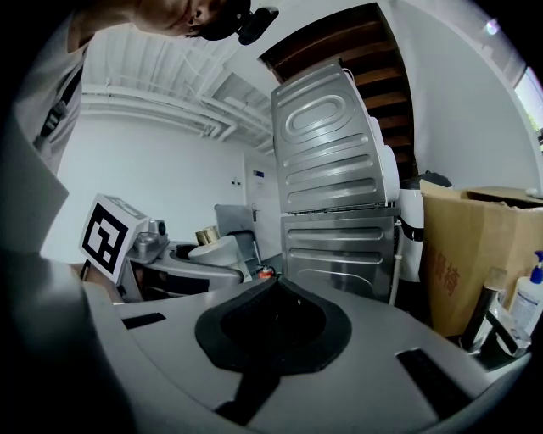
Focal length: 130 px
Does the steel appliance at (335, 186) sit beyond the 80 cm mark from the camera? Write 1 for yes and 0 for no.
Answer:
0
Say the depth of the point at (302, 212). Give it in cm.
Answer:
58.3 cm
In this image, is the point at (183, 169) over 320 cm away from the camera? Write 1 for yes and 0 for no.
Answer:
0
I want to know how far the point at (229, 200) is from the camera. Give it in cm.
Answer:
194.6 cm
Quick one: depth of the point at (294, 167)? Give it in cm.
Answer:
58.3 cm
